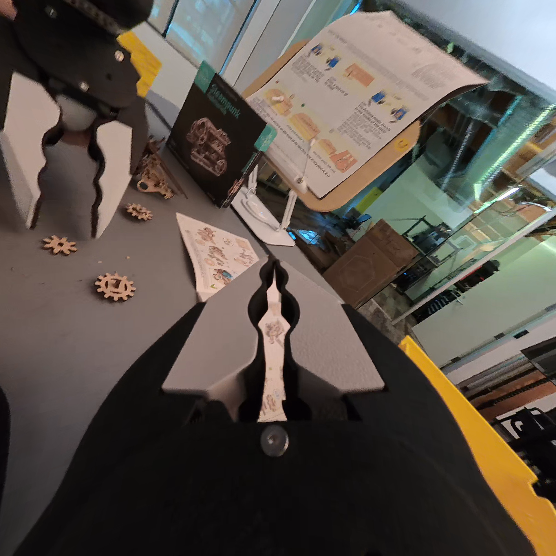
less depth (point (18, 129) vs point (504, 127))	point (18, 129)
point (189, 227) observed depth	0.35 meters
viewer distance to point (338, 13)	3.16 meters
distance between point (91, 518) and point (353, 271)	2.87 meters
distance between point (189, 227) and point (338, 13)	4.59 meters
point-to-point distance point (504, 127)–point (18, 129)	4.82 meters
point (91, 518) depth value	0.04 meters
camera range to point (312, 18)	2.76 meters
